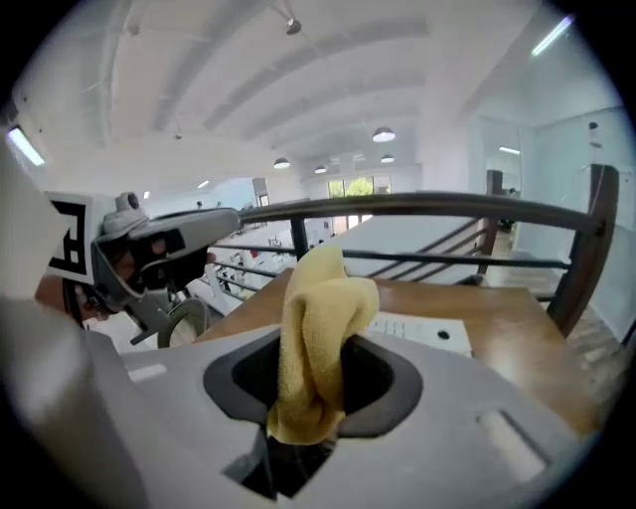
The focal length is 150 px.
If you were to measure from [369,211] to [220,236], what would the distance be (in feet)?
1.63

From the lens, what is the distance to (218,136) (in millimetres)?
3341

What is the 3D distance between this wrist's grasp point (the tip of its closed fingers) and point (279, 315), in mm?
339

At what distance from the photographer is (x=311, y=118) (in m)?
3.48

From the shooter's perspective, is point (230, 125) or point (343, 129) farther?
point (343, 129)

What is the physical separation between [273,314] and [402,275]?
6.229ft

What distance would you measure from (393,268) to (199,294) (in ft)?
8.47

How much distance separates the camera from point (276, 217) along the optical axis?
28.06 inches

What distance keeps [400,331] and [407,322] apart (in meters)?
0.03

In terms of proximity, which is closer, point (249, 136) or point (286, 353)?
point (286, 353)

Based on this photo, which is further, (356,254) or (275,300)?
(356,254)

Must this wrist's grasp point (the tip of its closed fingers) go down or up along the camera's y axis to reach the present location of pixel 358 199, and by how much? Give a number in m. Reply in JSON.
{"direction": "up", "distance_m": 0.243}

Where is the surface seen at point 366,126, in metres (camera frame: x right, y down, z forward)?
(1.591, -3.923, 3.786)

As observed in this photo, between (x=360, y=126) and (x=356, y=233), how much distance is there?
415.1cm

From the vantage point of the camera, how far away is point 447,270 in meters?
1.52

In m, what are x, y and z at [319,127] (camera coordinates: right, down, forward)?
(0.130, -3.886, 3.929)

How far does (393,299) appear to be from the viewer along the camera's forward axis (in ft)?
1.31

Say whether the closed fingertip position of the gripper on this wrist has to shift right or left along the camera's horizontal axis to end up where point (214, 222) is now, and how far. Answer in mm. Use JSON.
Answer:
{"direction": "left", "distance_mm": 86}

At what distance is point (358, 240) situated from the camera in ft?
6.70

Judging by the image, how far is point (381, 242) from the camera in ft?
6.24

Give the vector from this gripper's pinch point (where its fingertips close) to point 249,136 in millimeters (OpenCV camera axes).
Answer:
(-2070, -3718, 3773)

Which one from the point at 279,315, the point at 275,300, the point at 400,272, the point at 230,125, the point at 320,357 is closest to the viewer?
the point at 320,357

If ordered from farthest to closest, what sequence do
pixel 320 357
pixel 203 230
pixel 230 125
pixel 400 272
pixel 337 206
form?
pixel 230 125 > pixel 400 272 > pixel 337 206 > pixel 203 230 > pixel 320 357

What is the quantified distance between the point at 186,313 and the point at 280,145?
5845 mm

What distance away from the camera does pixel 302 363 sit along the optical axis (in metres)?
0.07

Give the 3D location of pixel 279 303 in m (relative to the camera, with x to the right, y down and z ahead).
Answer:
(-0.113, 0.164, 0.457)

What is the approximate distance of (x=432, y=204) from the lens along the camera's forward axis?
0.40m
